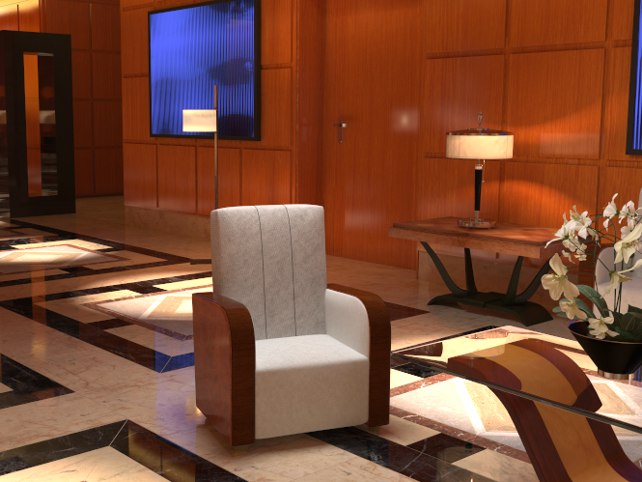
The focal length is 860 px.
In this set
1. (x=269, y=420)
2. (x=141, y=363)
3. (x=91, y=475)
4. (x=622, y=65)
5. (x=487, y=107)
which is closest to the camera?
(x=91, y=475)

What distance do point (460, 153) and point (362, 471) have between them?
3014 mm

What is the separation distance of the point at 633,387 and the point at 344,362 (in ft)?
3.93

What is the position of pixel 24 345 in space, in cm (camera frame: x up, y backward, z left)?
(-63, -509, 180)

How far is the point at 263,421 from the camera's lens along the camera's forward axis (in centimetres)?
353

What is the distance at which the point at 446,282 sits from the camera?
20.5ft

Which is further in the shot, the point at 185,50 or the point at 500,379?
the point at 185,50

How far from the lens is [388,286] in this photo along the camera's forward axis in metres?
7.06

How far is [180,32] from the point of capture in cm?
939

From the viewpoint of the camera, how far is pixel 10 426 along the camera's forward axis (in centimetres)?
376

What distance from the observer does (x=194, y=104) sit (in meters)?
9.32

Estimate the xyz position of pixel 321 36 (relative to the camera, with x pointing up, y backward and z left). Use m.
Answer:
(2.00, -8.36, -0.01)

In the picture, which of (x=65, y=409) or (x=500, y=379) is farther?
(x=65, y=409)

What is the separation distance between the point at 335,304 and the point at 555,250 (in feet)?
7.02

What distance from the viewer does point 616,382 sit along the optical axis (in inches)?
117

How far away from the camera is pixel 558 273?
2758 mm

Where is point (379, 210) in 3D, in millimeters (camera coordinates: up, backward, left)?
(290, -8054, -547)

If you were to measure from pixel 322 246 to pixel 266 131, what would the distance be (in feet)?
15.3

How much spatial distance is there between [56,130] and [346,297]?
8826mm

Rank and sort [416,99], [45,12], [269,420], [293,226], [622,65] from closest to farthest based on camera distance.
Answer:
[269,420]
[293,226]
[622,65]
[416,99]
[45,12]

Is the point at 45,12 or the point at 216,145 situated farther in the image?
the point at 45,12

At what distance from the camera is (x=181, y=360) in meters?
4.83

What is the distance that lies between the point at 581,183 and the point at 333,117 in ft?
9.59
